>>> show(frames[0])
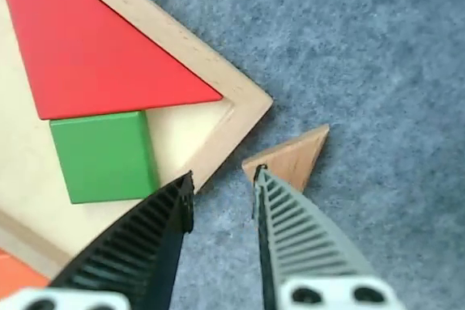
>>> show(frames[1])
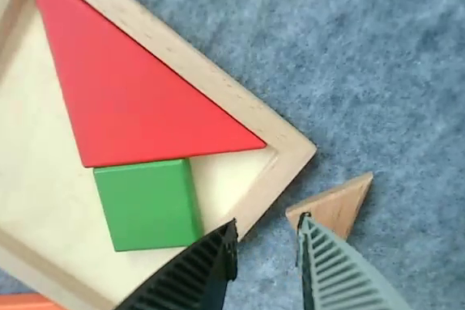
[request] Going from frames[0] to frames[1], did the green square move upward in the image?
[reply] no
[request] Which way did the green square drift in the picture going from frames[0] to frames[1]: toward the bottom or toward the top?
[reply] toward the bottom
